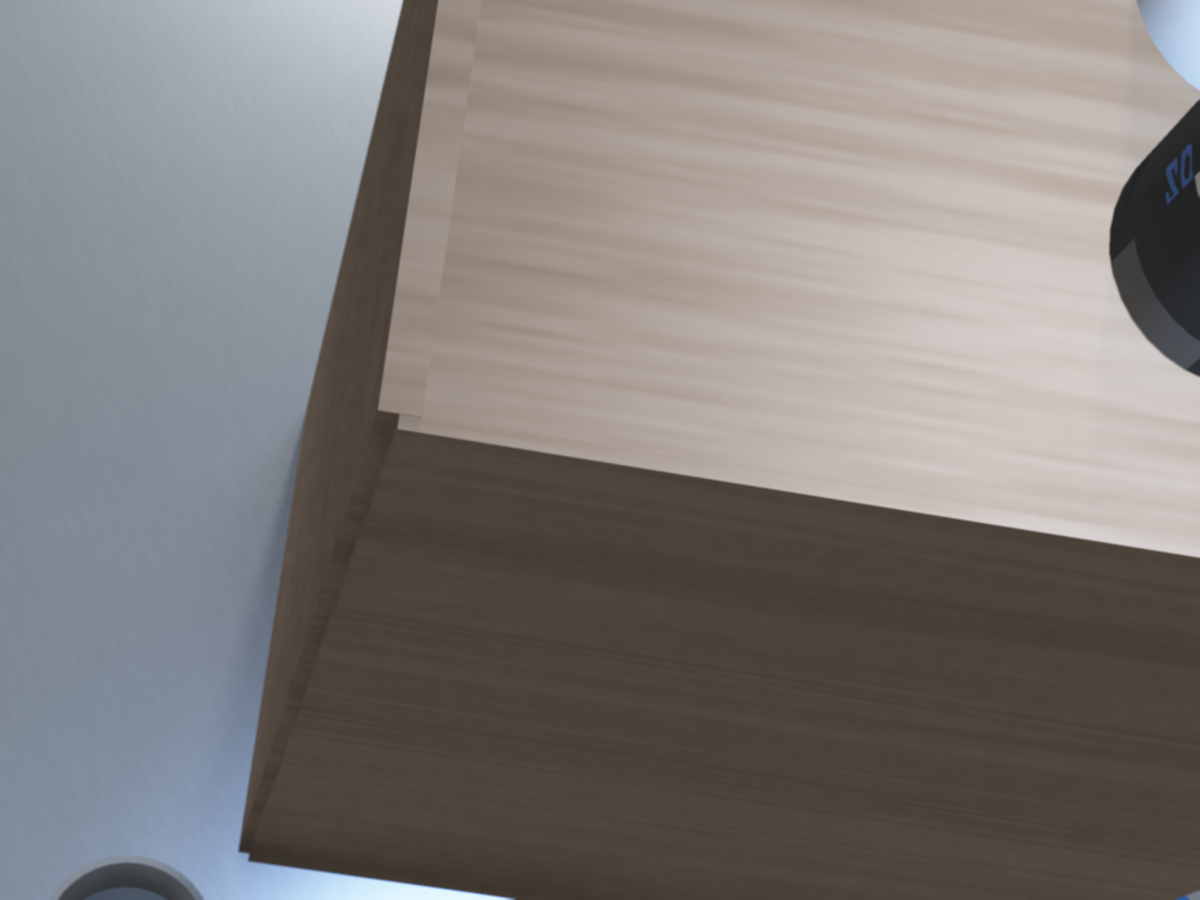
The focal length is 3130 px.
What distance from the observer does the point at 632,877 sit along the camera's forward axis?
4.284ft

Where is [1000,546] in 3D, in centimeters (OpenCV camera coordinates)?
(9.5, 2.3, 74.1)

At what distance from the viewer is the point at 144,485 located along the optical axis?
4.709ft

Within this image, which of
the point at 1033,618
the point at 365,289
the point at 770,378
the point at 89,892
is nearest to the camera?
the point at 770,378

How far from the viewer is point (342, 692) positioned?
3.296ft

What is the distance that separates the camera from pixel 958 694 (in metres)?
0.899

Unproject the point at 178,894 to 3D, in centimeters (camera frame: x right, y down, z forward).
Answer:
(-18.1, 19.1, 134.4)

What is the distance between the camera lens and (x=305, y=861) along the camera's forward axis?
137.6 cm

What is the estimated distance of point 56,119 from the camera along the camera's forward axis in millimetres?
1474

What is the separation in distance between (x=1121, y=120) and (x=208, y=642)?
75.0cm

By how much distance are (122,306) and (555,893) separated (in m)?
0.340

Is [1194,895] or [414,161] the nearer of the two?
[414,161]

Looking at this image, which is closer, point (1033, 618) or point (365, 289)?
point (1033, 618)

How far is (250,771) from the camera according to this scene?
140.6 centimetres

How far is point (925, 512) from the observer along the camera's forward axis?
721 mm

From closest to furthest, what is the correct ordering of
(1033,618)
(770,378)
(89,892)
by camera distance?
(770,378) < (1033,618) < (89,892)

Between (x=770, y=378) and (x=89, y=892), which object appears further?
(x=89, y=892)

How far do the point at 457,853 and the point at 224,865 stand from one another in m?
0.145

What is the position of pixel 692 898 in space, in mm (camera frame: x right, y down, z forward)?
(40, 192, 1342)

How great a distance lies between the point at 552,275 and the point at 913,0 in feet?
0.377

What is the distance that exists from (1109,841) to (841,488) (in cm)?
41.3

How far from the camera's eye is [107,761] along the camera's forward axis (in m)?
1.400

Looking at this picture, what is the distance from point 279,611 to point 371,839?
0.370 feet
